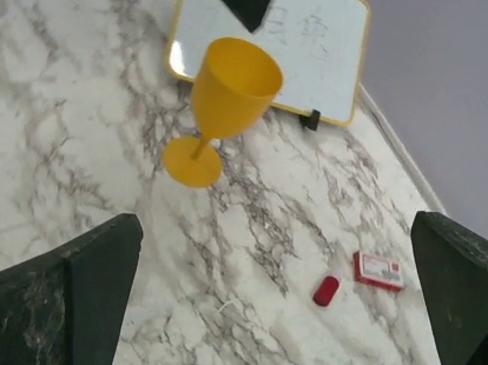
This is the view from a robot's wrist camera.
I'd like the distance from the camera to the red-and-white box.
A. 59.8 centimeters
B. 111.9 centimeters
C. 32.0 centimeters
A
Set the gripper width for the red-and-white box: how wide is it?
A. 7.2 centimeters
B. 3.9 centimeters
B
